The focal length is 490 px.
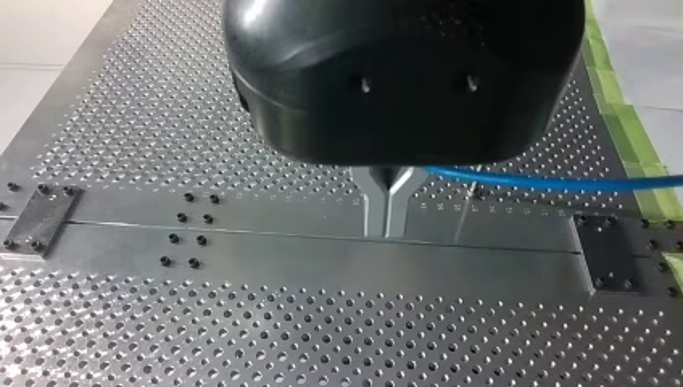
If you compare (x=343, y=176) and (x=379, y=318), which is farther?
(x=343, y=176)

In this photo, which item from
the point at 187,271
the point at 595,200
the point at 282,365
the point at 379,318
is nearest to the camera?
the point at 282,365

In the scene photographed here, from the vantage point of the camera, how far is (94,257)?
52.3 centimetres

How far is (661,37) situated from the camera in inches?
32.96

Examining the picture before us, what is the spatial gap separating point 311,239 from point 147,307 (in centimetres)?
18.0

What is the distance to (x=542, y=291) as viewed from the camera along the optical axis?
506 mm

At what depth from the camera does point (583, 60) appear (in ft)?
2.514

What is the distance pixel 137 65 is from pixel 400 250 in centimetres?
50.3

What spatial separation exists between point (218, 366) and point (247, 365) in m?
0.026

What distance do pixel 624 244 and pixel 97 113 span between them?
680mm

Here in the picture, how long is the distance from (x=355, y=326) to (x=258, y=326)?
0.094 m

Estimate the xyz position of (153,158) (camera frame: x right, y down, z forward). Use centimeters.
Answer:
(-24.4, -6.3, 61.9)

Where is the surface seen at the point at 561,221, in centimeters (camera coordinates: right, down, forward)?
(24.6, 1.5, 56.4)

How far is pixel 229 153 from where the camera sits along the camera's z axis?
0.627m

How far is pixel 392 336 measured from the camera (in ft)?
1.544

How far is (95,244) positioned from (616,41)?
32.78 inches

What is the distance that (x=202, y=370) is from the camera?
44.7cm

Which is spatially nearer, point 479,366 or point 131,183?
point 479,366

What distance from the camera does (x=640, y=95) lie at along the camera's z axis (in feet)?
2.346

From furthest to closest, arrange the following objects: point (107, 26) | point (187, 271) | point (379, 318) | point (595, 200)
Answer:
1. point (107, 26)
2. point (595, 200)
3. point (187, 271)
4. point (379, 318)

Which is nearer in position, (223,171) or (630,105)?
(223,171)

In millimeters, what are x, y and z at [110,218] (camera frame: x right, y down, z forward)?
(-268, 11, 557)

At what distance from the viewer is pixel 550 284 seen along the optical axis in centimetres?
51.0
